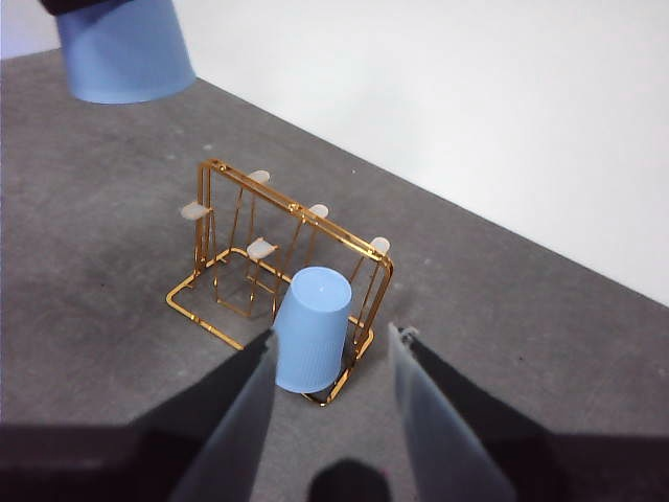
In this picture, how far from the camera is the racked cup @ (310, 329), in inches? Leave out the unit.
16.1
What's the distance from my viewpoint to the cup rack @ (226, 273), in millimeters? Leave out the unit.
599
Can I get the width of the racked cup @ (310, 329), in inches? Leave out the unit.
2.7
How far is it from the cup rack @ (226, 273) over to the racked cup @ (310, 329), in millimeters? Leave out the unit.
228
